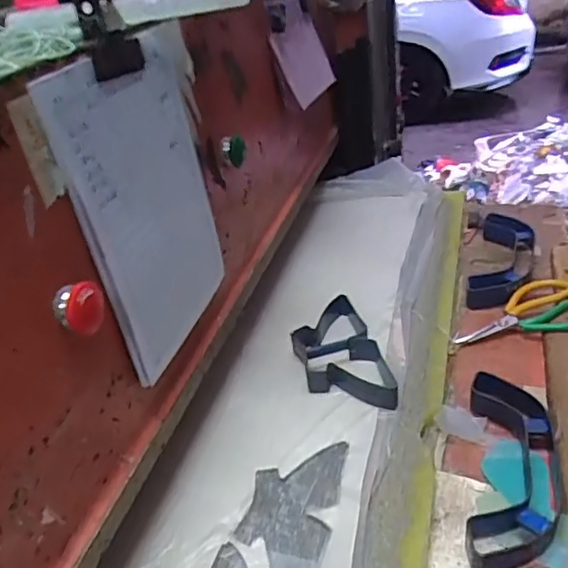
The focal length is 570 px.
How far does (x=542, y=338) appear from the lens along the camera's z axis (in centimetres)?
73.9

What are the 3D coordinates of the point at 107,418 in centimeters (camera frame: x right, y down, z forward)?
(-14.7, 11.2, 47.3)

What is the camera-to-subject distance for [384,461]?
1.910 feet

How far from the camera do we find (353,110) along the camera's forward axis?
3.725ft

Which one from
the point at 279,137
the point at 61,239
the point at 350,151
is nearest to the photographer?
the point at 61,239

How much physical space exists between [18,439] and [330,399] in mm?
376

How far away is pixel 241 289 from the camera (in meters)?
0.705

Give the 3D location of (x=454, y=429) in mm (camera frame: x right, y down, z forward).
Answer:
(191, 163, 636)

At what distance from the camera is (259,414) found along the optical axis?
66.8cm

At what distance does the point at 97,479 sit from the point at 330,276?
0.483m

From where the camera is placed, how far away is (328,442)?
614 mm

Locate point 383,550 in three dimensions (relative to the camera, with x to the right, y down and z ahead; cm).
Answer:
(8.9, 23.8, 50.5)

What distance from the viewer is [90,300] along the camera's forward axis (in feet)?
1.372

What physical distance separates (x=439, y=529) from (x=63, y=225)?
17.16 inches

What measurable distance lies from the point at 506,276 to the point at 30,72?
2.242 ft

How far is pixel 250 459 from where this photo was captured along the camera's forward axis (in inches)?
23.90

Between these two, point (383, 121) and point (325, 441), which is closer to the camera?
point (325, 441)

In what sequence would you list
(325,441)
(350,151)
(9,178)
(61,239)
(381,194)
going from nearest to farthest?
(9,178) < (61,239) < (325,441) < (381,194) < (350,151)

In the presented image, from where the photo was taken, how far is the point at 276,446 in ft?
2.050

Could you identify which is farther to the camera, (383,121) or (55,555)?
(383,121)

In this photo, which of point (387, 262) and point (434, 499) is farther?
point (387, 262)

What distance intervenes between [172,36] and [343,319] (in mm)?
431

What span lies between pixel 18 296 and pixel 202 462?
30.7cm
